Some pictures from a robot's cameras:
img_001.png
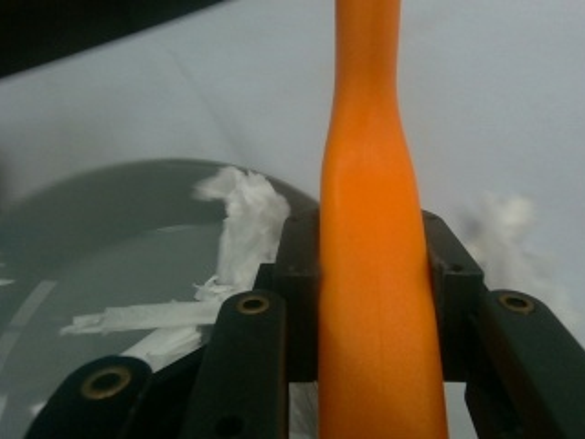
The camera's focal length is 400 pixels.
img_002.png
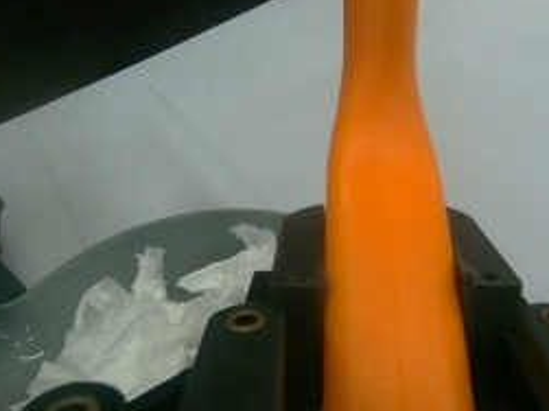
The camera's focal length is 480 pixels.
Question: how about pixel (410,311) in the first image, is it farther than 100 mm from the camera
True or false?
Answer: false

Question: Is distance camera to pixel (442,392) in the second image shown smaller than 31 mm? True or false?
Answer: false

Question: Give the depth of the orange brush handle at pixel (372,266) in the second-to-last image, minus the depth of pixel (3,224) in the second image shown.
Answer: -226 mm

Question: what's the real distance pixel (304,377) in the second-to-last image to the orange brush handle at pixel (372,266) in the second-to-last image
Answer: approx. 26 mm

